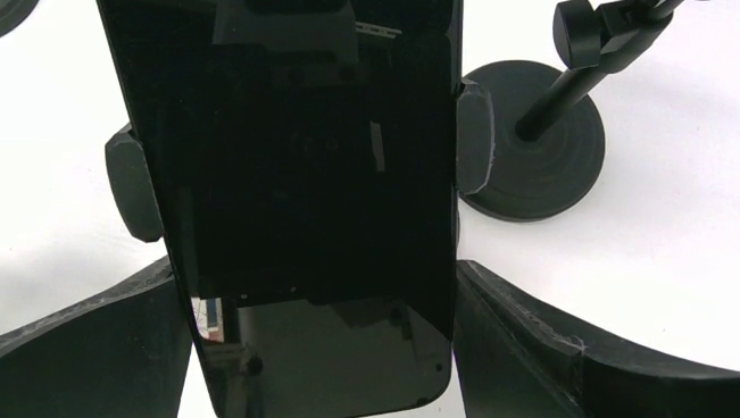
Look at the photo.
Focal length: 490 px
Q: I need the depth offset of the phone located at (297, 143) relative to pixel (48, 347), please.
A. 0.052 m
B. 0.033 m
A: B.
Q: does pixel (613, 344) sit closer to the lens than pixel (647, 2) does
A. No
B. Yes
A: B.
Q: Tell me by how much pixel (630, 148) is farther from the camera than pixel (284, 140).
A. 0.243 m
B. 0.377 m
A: A.
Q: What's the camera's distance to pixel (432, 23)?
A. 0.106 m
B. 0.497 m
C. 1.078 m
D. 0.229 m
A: A.
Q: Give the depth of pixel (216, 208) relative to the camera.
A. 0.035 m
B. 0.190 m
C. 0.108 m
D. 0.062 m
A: C.
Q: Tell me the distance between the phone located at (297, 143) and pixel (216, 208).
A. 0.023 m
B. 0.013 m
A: A.
